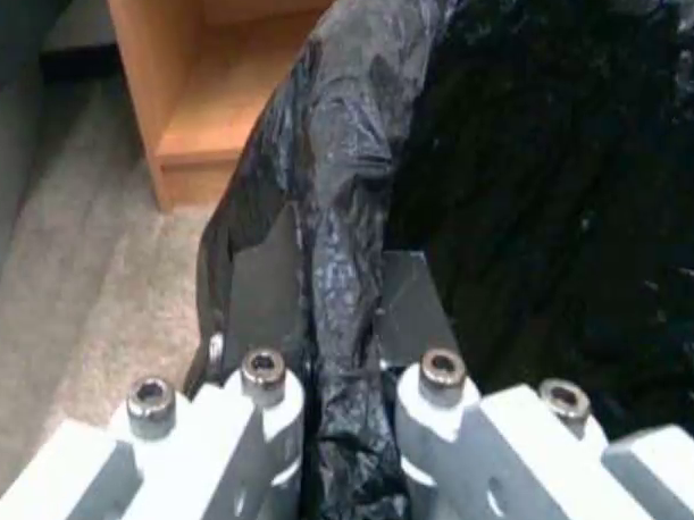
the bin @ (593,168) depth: 21.3 cm
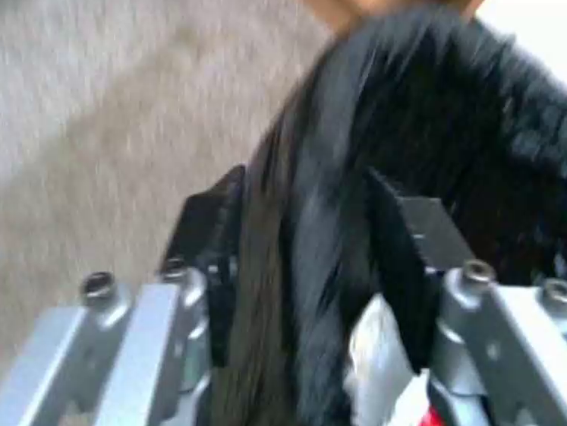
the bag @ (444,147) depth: 19.5 cm
